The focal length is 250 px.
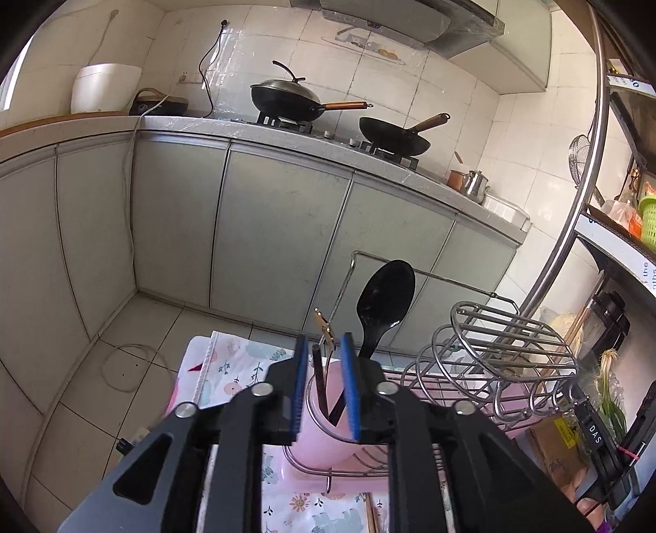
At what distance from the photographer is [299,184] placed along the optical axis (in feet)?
2.424

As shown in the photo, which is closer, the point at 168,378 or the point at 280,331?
the point at 168,378

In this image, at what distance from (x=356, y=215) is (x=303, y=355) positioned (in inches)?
29.30

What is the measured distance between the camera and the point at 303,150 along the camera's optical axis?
2.217 ft

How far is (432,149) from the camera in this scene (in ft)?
3.856

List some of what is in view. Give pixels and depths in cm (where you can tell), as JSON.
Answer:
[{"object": "pink cup", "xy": [324, 435], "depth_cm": 13.9}, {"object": "dark stick", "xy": [320, 381]}]

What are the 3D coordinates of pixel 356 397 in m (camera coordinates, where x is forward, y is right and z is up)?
(0.076, 0.010, -0.039)

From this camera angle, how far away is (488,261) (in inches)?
35.02

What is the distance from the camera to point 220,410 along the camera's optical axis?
70mm

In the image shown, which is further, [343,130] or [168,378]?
[343,130]

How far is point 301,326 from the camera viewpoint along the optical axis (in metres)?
1.032

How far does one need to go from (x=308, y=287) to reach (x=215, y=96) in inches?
44.23

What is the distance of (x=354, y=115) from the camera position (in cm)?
109.7

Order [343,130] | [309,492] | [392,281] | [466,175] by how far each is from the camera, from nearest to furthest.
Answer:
[392,281] < [309,492] < [466,175] < [343,130]

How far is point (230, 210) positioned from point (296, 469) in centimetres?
76.0

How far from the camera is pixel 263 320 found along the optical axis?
1.009 m

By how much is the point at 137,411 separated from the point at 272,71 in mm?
1561

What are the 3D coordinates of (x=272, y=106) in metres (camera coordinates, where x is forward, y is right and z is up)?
(0.784, -0.202, 0.652)
